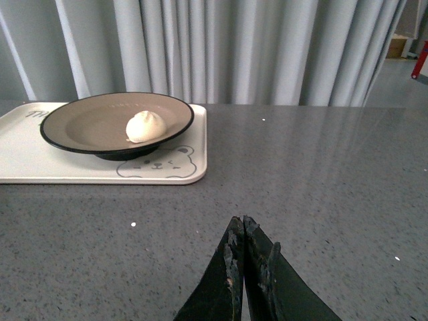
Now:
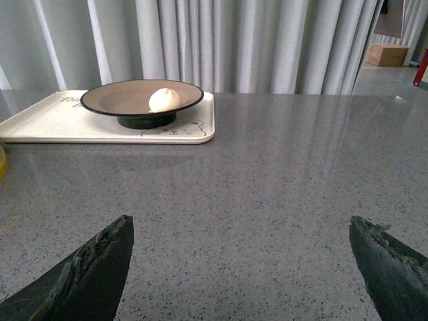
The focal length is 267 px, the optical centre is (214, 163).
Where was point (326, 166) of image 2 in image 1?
[345, 219]
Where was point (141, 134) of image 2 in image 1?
[116, 169]
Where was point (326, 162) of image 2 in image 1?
[345, 213]
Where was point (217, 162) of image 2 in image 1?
[210, 215]
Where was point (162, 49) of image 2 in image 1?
[146, 54]
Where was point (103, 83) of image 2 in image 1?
[78, 93]
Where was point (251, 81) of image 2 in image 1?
[250, 91]
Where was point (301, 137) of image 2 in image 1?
[312, 171]
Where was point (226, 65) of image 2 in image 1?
[221, 72]
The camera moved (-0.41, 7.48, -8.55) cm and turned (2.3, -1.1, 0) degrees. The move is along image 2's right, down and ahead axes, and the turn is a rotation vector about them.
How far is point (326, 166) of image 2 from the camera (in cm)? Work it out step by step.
Match in image 1: (345, 219)
Lens distortion: small
With the camera's turn undone = (345, 219) rotated by (-2.3, 1.1, 0) degrees = (353, 231)
Disparity in y = 231 − 166 = 65 px
Pixels from centre = 231 − 163 = 68 px
Depth = (focal length × move down − pixels from centre × move ahead) ÷ disparity = (267 × 7.48 − 68 × (-8.55)) ÷ 65 = (1997.16 − (-581.4)) ÷ 65 = 2578.56 ÷ 65 = 39.7 cm
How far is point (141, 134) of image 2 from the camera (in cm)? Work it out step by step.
Match in image 1: (116, 169)
Lens distortion: small
With the camera's turn undone = (116, 169) rotated by (-2.3, 1.1, 0) degrees = (122, 180)
Disparity in y = 180 − 134 = 46 px
Pixels from centre = 180 − 163 = 17 px
Depth = (focal length × move down − pixels from centre × move ahead) ÷ disparity = (267 × 7.48 − 17 × (-8.55)) ÷ 46 = (1997.16 − (-145.35)) ÷ 46 = 2142.51 ÷ 46 = 46.6 cm
